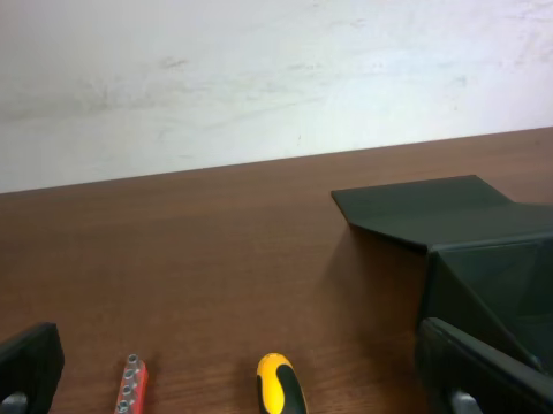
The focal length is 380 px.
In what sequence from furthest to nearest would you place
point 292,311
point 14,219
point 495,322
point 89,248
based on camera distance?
point 14,219 > point 89,248 > point 292,311 > point 495,322

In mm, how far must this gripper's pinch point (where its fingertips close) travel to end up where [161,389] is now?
219

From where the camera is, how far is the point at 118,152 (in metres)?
0.595

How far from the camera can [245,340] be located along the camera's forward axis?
31.1 cm

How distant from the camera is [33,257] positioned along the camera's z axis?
427 mm

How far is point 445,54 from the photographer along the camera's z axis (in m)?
0.610

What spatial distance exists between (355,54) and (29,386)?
60.3cm

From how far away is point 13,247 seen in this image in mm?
446

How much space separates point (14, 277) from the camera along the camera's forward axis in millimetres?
393

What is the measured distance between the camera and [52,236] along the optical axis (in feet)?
1.524

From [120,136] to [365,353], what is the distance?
485mm

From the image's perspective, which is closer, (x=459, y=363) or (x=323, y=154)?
(x=459, y=363)

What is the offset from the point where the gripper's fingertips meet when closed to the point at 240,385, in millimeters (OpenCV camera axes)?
(-17, 99, 180)

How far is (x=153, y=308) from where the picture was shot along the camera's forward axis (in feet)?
1.136

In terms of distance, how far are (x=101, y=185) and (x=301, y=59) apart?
37.7 centimetres

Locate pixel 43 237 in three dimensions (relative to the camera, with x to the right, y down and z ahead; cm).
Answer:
(-30.7, 4.0, 46.3)

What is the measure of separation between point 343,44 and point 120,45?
1.083 feet

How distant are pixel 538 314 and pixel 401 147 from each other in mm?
392

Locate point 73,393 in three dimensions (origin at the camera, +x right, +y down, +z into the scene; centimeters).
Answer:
(-15.5, 14.3, 26.8)

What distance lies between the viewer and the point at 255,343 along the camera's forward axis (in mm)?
309

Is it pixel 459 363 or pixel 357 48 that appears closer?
pixel 459 363

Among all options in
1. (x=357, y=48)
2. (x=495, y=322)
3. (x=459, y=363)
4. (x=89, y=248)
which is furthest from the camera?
(x=357, y=48)

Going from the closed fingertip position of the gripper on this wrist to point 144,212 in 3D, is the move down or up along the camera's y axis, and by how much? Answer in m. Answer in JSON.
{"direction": "up", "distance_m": 0.027}

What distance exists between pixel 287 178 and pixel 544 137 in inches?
17.63

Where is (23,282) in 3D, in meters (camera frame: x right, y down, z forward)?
(-0.278, 0.083, 0.384)

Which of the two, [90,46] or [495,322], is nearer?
[495,322]

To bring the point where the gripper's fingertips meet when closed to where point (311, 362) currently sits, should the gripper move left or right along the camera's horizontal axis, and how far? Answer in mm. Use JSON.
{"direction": "right", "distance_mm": 37}
